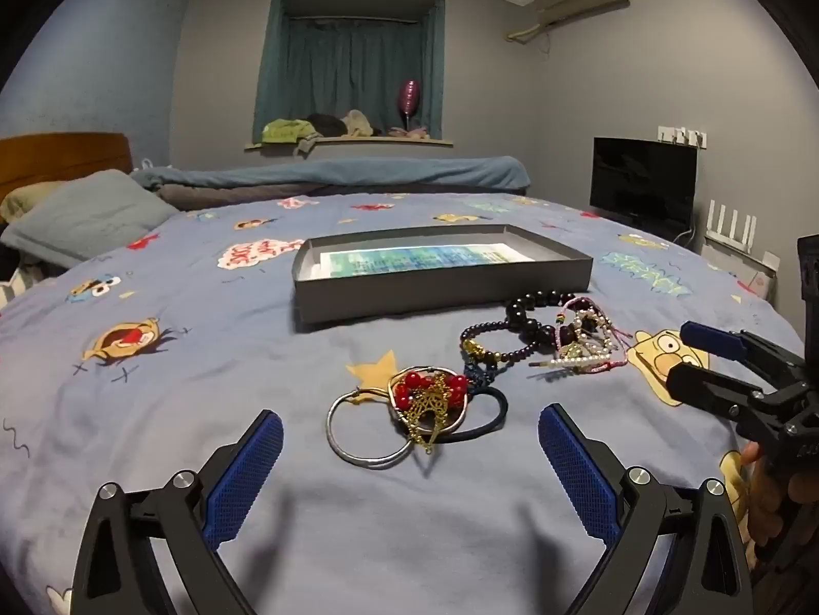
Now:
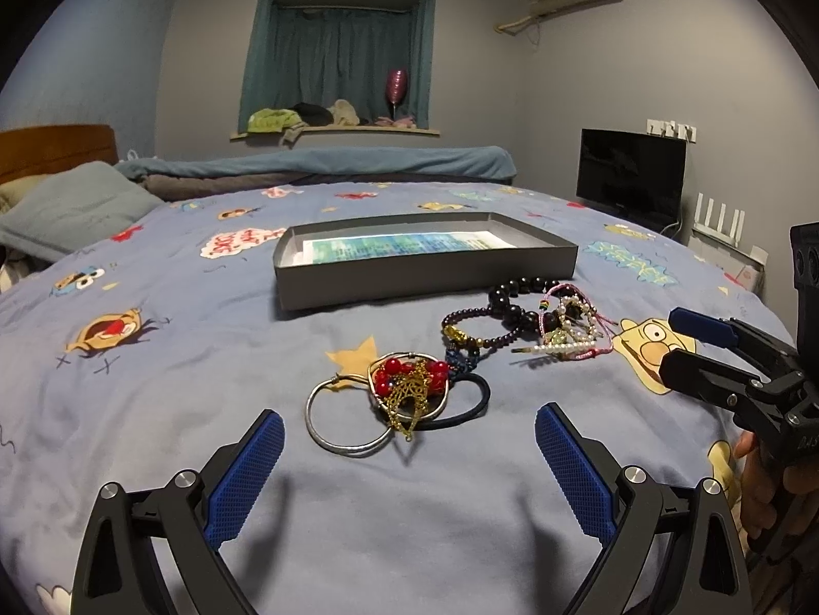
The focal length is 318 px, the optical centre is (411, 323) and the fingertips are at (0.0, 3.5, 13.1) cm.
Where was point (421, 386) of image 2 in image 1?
[441, 400]
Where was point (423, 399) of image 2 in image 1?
[443, 412]
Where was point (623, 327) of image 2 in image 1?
[638, 339]
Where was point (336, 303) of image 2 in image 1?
[355, 317]
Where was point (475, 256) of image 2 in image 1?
[492, 269]
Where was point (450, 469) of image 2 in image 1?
[469, 482]
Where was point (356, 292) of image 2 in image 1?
[375, 306]
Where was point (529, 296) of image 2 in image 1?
[545, 309]
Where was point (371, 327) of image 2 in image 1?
[391, 341]
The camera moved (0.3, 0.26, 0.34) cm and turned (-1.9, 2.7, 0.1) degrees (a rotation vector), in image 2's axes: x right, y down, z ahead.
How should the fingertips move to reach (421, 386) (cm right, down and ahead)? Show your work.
In image 1: (441, 400)
Lens distortion: small
Corrected for the turn = (441, 400) rotated by (1.9, -2.7, -0.1) degrees = (426, 389)
Parallax in x = 426 - 421 = 5 px, too small to triangulate
Estimated depth ≈ 15.7 cm
Right of the camera = (x - centre x) × depth / focal length = (421 - 411) × 15.7 / 318 = 0.5 cm
Down from the camera = (y - centre y) × depth / focal length = (386 - 323) × 15.7 / 318 = 3.1 cm
From the fingertips = (right, down, depth) - fingertips = (0.5, 3.1, 15.7) - (0.0, 3.5, 13.1) = (0.5, -0.4, 2.6) cm
Is that point where the fingertips would close? no
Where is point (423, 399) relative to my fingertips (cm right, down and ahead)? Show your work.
In image 1: (443, 412)
Lens distortion: small
Corrected for the turn = (443, 412) rotated by (1.9, -2.7, -0.1) degrees = (428, 400)
Parallax in x = 428 - 423 = 5 px, too small to triangulate
Estimated depth ≈ 14.9 cm
Right of the camera = (x - centre x) × depth / focal length = (423 - 411) × 14.9 / 318 = 0.6 cm
Down from the camera = (y - centre y) × depth / focal length = (399 - 323) × 14.9 / 318 = 3.6 cm
From the fingertips = (right, down, depth) - fingertips = (0.6, 3.6, 14.9) - (0.0, 3.5, 13.1) = (0.6, 0.1, 1.8) cm
Is that point where the fingertips would close? no
